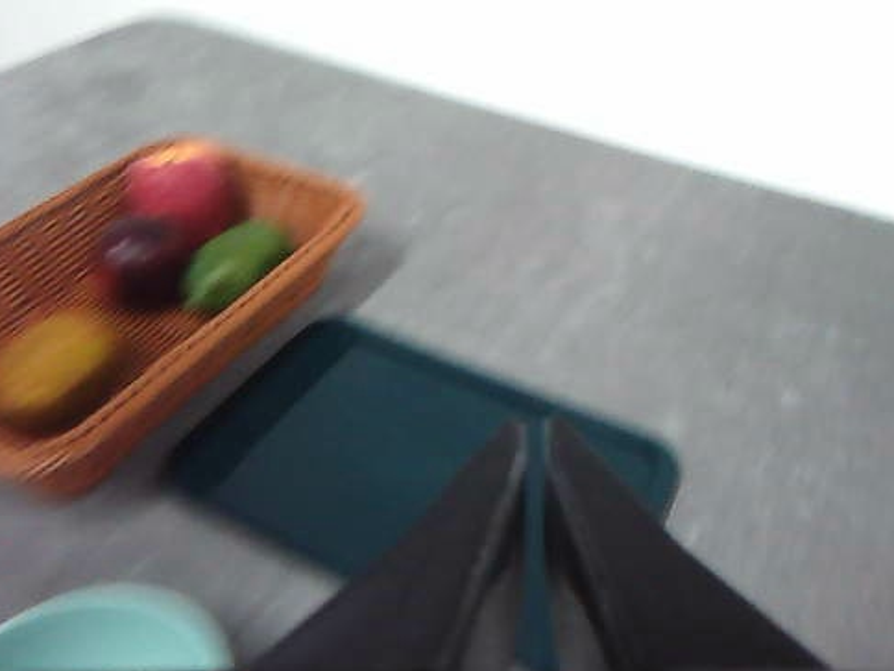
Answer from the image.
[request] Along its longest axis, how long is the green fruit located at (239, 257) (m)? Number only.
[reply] 0.073
